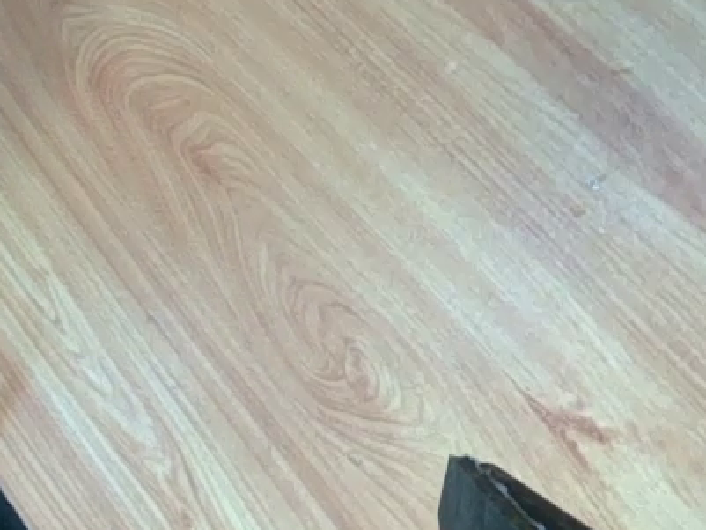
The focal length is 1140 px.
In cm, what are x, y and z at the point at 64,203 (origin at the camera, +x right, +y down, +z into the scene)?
(-10.2, -2.2, 39.4)

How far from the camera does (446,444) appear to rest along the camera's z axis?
1.025 feet

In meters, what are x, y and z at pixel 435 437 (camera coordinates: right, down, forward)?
(0.022, 0.048, 0.314)

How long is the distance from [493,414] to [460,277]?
37mm

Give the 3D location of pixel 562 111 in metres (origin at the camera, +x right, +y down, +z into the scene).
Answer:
(0.049, -0.036, 0.284)

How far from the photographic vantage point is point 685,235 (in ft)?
0.885

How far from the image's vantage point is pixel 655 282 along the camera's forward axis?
275mm

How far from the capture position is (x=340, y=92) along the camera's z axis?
32.1 centimetres

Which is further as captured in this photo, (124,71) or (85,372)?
(85,372)

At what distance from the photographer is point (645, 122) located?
0.273 metres

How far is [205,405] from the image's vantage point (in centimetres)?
36.5

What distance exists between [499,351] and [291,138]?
0.087 m

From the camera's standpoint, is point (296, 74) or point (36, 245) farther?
point (36, 245)

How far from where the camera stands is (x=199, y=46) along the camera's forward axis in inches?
13.73

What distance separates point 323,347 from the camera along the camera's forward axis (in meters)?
0.334

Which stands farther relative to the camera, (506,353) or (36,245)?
(36,245)

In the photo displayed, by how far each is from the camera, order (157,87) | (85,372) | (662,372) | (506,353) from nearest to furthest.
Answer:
1. (662,372)
2. (506,353)
3. (157,87)
4. (85,372)

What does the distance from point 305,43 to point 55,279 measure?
0.451ft

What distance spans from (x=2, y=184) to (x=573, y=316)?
0.226 meters

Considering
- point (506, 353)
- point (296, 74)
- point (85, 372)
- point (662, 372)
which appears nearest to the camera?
point (662, 372)

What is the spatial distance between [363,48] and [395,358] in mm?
85

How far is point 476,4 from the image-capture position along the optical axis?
29.4 centimetres

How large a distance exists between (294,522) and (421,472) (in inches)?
2.03
